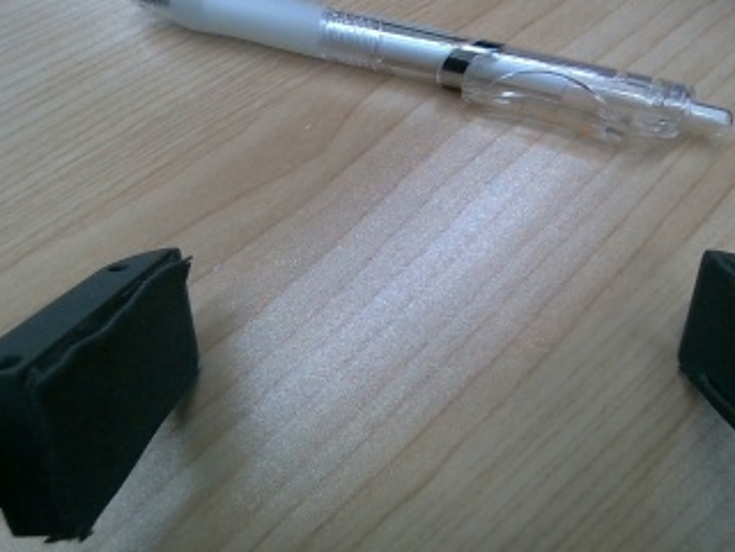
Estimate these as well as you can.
the spot at (184, 382) observed depth (millimetres) ... 91
the spot at (485, 254) behind the spot at (104, 277) (depth) (millimetres) ... 28
farther from lens, the spot at (391, 484) or the spot at (102, 205) ... spot at (102, 205)
the spot at (547, 364) to the spot at (485, 254) straight line (millimetres) ... 26
distance camera to the spot at (547, 364) (millimetres) ... 93
camera depth of the spot at (460, 440) (millimetres) ... 89
range the spot at (184, 382) to the spot at (460, 440) (millimetres) ... 50
